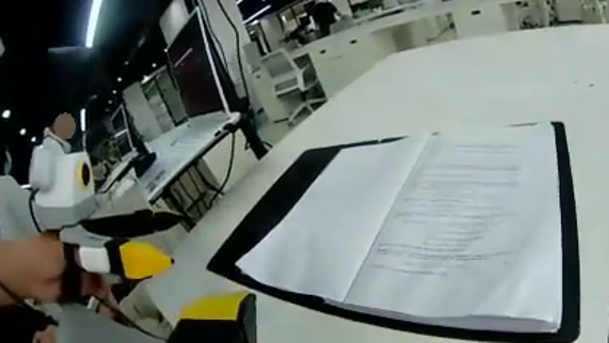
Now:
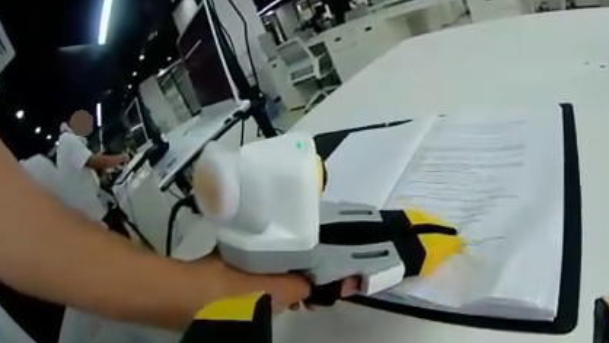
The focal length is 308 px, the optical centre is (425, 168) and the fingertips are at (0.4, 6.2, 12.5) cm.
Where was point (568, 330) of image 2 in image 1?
[571, 340]
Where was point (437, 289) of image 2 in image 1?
[438, 304]
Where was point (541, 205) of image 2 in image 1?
[537, 222]
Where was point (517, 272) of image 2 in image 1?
[517, 286]
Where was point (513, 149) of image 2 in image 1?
[508, 168]
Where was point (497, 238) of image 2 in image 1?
[496, 254]
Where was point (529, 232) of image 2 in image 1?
[527, 248]
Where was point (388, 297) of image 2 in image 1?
[388, 313]
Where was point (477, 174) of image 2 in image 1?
[474, 192]
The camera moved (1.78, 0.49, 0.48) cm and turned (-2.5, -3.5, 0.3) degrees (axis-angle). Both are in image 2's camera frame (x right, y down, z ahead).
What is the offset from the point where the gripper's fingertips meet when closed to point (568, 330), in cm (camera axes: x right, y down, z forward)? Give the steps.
Same point in image 1: (571, 340)
Lens distortion: too large to triangulate
Depth by eye: about 17.1 cm
Right of the camera: about 9.7 cm
Down from the camera: about 10.9 cm
From the fingertips = (right, down, depth) - fingertips = (9.7, 10.9, 17.1) - (0.4, 6.2, 12.5) = (9.3, 4.7, 4.6) cm
Between the fingers? no
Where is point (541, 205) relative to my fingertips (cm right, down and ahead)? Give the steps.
Same point in image 1: (537, 222)
Lens distortion: too large to triangulate
Depth by eye: about 25.9 cm
Right of the camera: about 10.3 cm
Down from the camera: about 3.3 cm
From the fingertips = (right, down, depth) - fingertips = (10.3, 3.3, 25.9) - (0.4, 6.2, 12.5) = (9.9, -2.9, 13.4) cm
Between the fingers? no
